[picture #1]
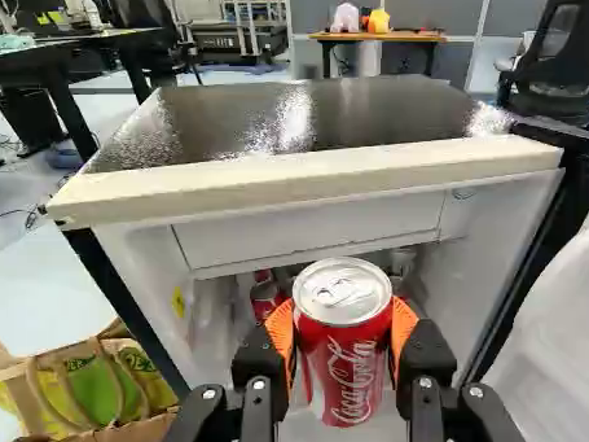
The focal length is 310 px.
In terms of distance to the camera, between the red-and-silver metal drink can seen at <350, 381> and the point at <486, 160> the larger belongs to the point at <486, 160>.
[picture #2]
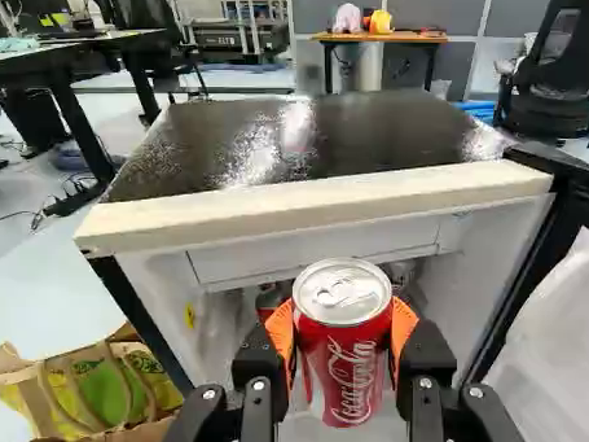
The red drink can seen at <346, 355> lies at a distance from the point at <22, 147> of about 3785 millimetres.
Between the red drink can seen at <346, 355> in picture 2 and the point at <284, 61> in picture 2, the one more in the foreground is the red drink can seen at <346, 355> in picture 2.
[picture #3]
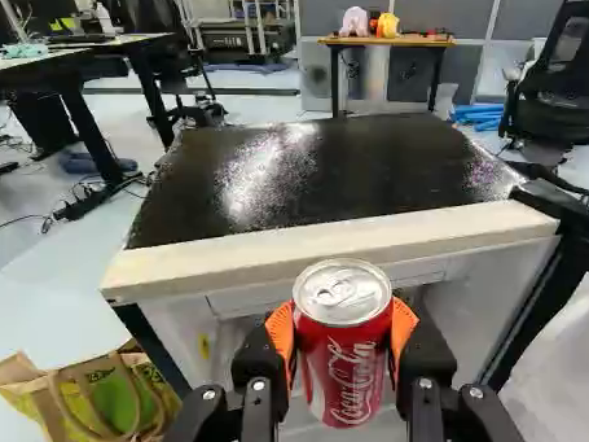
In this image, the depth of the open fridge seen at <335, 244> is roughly 281 millimetres.
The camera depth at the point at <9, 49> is 1700 millimetres.
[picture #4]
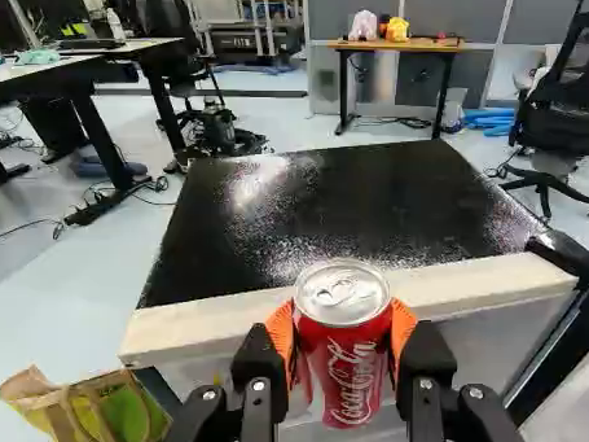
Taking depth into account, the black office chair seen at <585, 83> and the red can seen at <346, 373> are 1892 millimetres apart.
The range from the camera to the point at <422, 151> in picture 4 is 549 millimetres.
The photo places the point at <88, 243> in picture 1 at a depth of 260 millimetres.
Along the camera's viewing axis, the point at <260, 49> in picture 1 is 5368 millimetres out.
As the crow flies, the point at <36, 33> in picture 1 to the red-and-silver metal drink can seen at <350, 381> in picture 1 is 2513 millimetres.
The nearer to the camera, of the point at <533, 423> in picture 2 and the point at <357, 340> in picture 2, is the point at <357, 340> in picture 2.
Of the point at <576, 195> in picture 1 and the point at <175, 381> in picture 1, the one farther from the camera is the point at <175, 381> in picture 1.
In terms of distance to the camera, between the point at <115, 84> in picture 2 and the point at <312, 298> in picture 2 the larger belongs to the point at <115, 84> in picture 2.
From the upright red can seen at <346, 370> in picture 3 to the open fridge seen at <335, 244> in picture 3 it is 132 millimetres.
